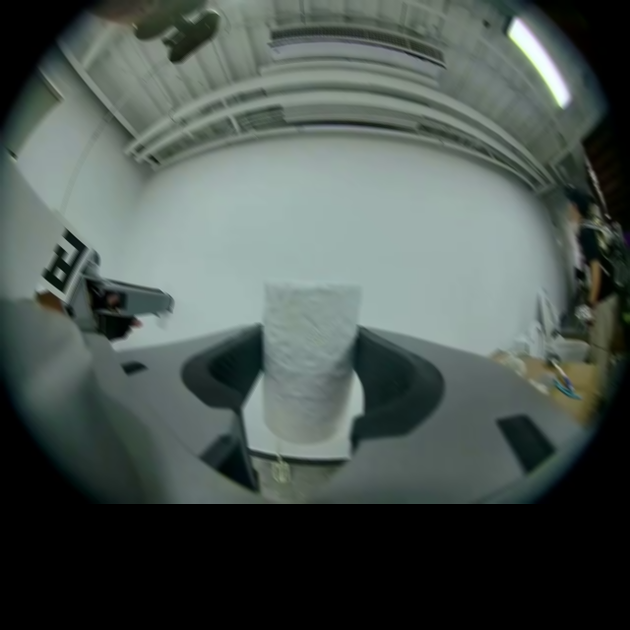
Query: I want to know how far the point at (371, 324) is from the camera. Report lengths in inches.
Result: 26 in
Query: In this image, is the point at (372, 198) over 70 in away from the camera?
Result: no
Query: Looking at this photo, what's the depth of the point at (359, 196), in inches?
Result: 34 in
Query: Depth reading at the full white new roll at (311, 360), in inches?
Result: 4 in
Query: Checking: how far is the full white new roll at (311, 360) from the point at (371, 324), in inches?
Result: 28 in
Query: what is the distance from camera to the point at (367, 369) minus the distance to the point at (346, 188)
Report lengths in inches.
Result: -32 in
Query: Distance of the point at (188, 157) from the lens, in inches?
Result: 44 in
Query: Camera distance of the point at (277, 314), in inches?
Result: 4 in
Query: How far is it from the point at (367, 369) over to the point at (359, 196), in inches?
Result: 37 in
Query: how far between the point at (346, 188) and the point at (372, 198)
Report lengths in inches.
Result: 7 in
